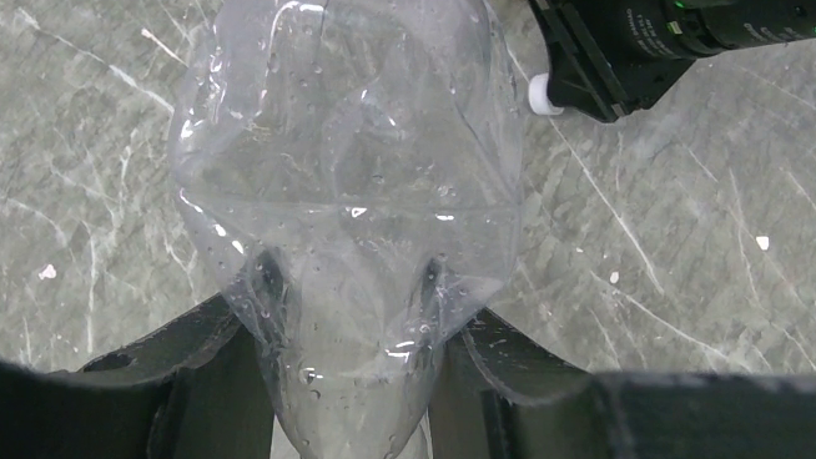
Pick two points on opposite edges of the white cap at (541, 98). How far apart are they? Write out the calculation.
Actual span ≈ 3.1 cm
Opposite edges: (533, 77), (549, 115)
Span in pixels = √((549 − 533)² + (115 − 77)²) = 41 px
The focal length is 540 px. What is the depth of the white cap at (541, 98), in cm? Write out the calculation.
Depth = focal length × actual span / span in pixels = 540 × 3.1 / 41 = 40.8 cm
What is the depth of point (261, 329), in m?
0.10
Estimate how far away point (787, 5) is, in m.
0.21
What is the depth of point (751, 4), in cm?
21.5
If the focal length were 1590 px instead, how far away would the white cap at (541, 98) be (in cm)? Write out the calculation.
Depth = focal length × actual span / span in pixels = 1590 × 3.1 / 41 = 120.2 cm
